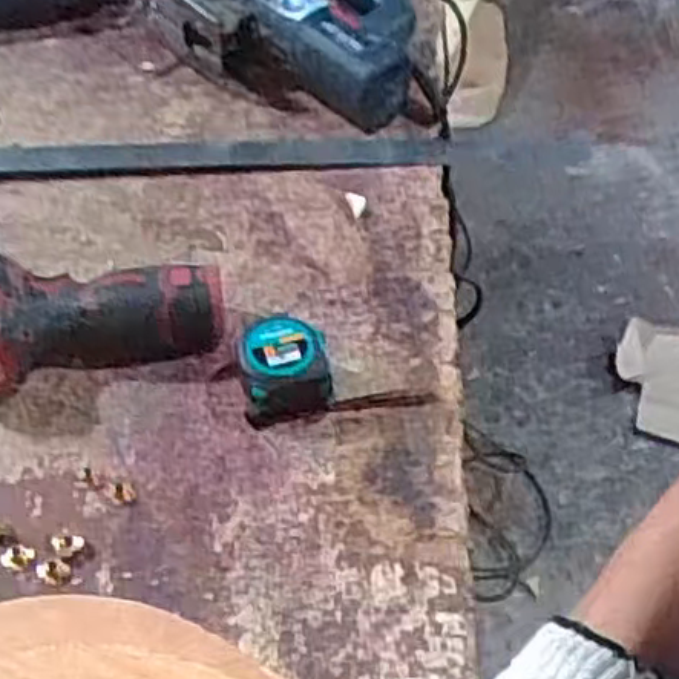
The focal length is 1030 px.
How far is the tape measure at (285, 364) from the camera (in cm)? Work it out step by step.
Endpoints: (281, 314), (281, 422)
Real span ≈ 7.4 cm
Apparent span = 422 - 314 = 108 px
Depth = focal length · real span / apparent span = 1030 · 7.4 / 108 = 70.6 cm
